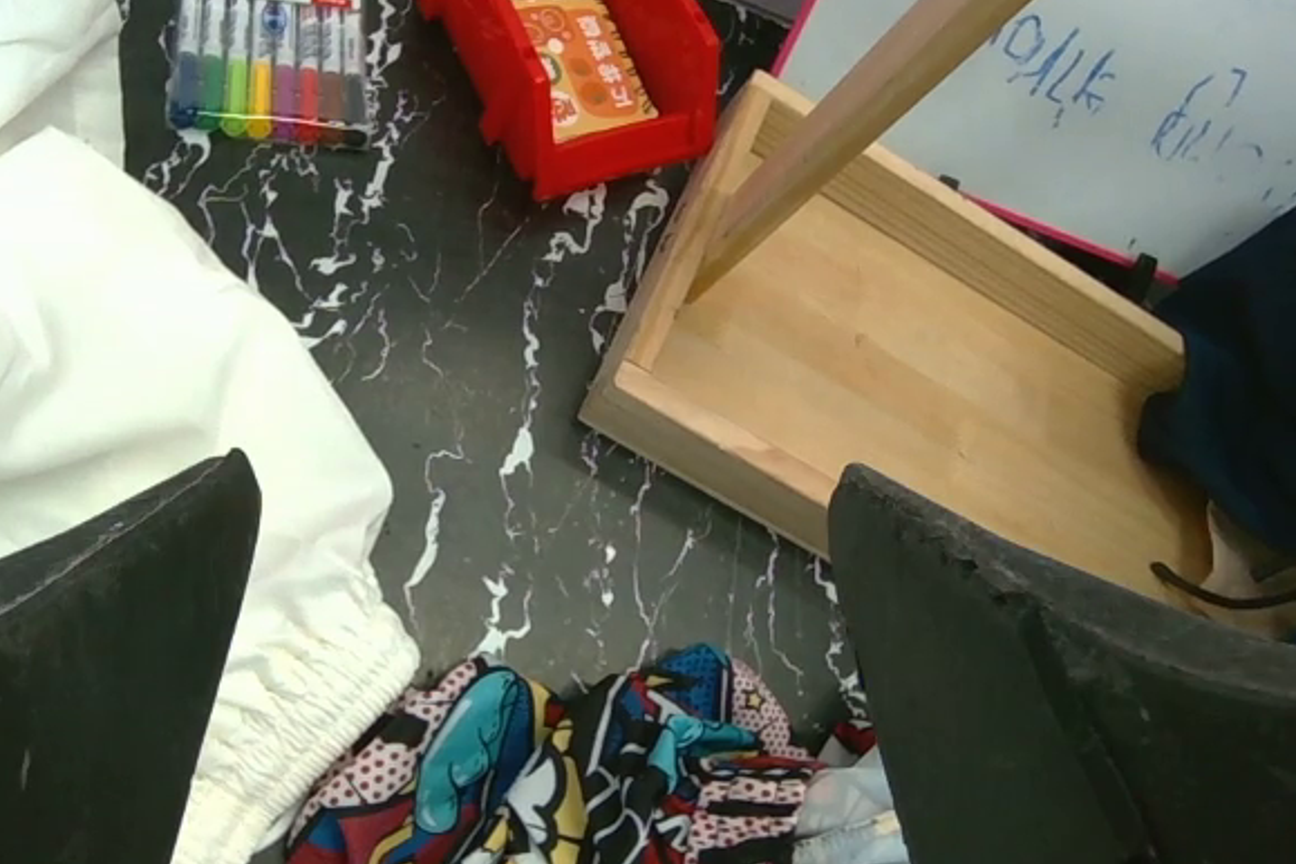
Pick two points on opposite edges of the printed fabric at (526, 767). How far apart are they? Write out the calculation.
True size ~ 19.1 cm
Endpoints: (334, 767), (818, 767)
Size in pixels = 818 - 334 = 484 px
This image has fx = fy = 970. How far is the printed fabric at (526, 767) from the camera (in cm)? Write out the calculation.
Distance from the camera = focal length * true size / size in pixels = 970 * 19.1 / 484 = 38.3 cm
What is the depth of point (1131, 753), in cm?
7.1
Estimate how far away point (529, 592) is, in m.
0.467
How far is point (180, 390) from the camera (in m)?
0.404
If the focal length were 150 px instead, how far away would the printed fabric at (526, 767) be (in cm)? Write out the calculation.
Distance from the camera = focal length * true size / size in pixels = 150 * 19.1 / 484 = 5.9 cm
